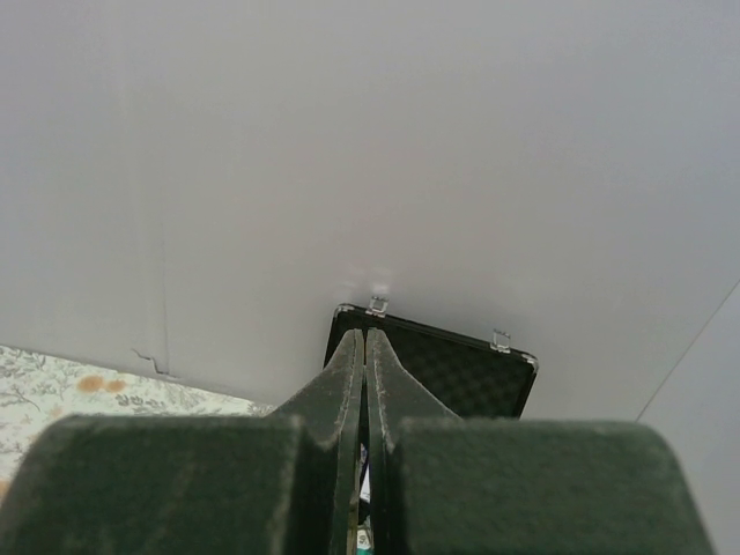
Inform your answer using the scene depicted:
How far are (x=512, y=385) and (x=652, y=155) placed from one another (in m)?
0.346

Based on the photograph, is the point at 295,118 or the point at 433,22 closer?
the point at 433,22

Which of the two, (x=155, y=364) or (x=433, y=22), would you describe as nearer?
(x=433, y=22)

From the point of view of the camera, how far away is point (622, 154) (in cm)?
52.8

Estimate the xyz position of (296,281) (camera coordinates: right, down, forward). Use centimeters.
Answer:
(-11.0, -0.2, 67.7)

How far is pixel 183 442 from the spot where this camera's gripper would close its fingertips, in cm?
11.7

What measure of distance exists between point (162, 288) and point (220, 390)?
21.4 centimetres

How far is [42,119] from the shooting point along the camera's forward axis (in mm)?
588

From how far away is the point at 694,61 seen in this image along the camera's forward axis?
0.471 meters

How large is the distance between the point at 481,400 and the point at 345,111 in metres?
0.447

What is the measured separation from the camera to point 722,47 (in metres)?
0.462

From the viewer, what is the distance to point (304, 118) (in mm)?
552

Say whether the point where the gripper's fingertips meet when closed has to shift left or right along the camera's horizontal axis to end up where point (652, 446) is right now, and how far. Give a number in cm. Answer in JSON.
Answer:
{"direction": "right", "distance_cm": 2.2}

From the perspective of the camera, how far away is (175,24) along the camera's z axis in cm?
51.3

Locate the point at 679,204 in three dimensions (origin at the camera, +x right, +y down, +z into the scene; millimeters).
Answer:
(377, -96, 549)

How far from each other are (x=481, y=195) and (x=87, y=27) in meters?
0.511

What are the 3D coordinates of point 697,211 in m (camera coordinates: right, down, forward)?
(0.401, -0.088, 0.550)

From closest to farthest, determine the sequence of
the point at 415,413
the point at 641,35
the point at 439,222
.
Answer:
the point at 415,413 < the point at 641,35 < the point at 439,222

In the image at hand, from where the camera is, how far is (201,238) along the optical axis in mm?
658

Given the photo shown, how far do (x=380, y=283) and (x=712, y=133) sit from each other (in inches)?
17.15

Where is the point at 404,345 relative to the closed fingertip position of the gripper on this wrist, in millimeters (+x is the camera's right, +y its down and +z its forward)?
(51, 72, 518)

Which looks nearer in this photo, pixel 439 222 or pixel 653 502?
pixel 653 502

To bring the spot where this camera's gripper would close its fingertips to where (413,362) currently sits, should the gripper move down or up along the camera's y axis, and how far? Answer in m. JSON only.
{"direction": "down", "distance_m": 0.099}

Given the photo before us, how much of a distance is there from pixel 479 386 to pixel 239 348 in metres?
0.391

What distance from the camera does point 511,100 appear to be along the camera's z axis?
51.4 cm

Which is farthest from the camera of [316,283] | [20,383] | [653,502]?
[20,383]

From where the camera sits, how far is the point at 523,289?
638 mm
